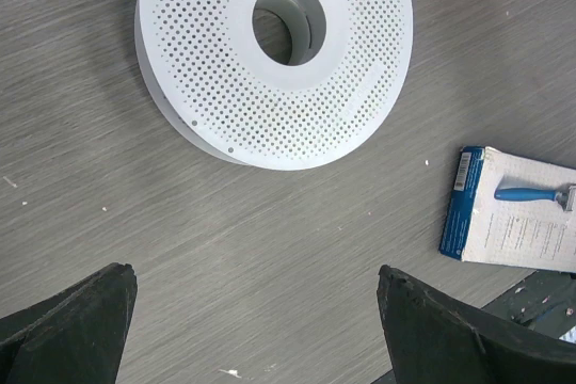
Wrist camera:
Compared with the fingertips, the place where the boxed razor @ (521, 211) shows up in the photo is higher.
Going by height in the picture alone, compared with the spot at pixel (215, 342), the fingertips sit higher.
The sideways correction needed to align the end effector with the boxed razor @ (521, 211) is 10.6 inches right.
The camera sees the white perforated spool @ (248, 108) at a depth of 11.1 inches.
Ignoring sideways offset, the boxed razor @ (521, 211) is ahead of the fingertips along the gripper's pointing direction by 7.7 inches.
